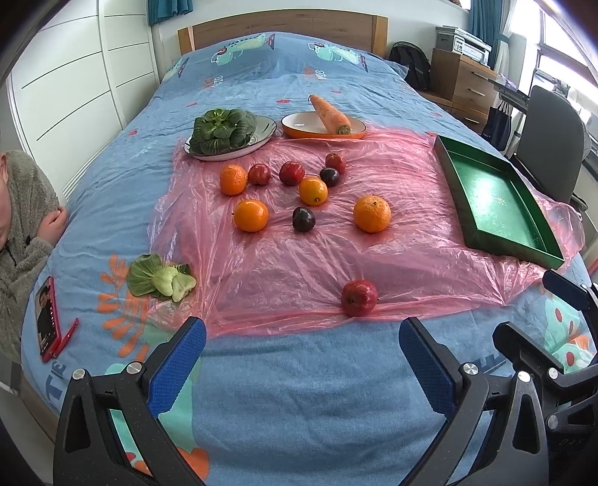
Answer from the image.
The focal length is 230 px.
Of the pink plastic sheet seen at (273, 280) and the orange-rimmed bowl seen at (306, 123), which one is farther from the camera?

orange-rimmed bowl

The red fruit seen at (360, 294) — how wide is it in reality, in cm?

3.3

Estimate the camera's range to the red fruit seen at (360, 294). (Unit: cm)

19.2

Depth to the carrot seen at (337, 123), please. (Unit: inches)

15.1

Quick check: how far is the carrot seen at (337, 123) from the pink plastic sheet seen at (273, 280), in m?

0.332

